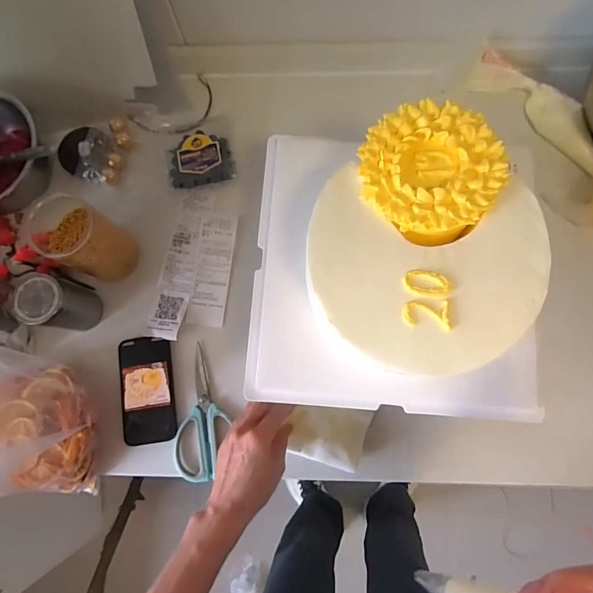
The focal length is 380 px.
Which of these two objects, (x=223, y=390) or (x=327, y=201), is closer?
(x=327, y=201)

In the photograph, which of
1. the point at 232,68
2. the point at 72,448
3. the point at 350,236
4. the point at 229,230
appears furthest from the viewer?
the point at 232,68

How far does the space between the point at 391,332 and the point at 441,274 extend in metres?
0.067

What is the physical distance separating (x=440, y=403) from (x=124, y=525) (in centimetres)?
129.4

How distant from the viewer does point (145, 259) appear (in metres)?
0.604

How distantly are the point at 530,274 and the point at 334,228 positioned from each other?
0.572ft

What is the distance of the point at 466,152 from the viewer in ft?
1.146

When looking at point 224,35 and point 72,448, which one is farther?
point 224,35

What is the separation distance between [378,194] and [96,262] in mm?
390

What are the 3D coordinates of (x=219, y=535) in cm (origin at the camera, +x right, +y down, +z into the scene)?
(-7.8, 24.2, 39.0)

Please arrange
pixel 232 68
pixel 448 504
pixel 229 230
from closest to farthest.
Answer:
pixel 229 230
pixel 232 68
pixel 448 504

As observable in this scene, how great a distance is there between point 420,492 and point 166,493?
82.1 centimetres

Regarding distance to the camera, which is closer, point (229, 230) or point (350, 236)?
point (350, 236)

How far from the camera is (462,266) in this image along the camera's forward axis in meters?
0.336

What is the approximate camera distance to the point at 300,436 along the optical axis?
20.12 inches

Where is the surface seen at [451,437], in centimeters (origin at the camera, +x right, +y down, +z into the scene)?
(27.4, 25.0, 67.8)

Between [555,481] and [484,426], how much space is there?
0.470ft

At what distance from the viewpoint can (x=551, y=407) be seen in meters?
0.697

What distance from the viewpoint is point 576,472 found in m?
0.669

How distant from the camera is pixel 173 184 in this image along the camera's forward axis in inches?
23.39

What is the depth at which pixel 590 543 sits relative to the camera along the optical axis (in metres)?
1.167

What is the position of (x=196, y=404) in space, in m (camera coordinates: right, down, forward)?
(-0.143, 0.154, 0.545)

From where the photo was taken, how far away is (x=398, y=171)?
347 mm
